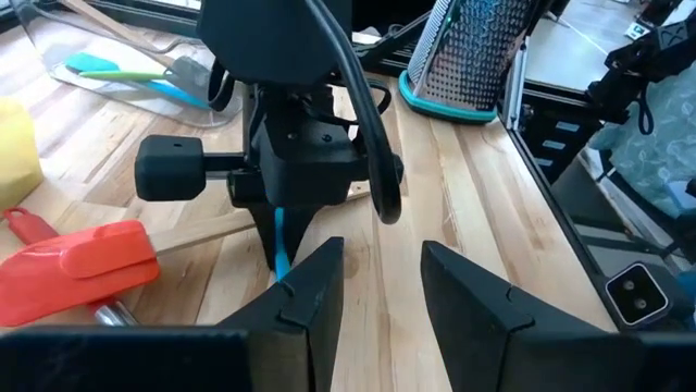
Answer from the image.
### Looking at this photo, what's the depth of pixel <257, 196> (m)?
0.260 m

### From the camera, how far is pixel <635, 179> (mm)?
1954 mm

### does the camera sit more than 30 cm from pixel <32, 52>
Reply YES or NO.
YES

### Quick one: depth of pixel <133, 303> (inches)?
9.9 in

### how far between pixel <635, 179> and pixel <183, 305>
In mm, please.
2427 mm

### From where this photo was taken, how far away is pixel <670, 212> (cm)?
173.6 cm

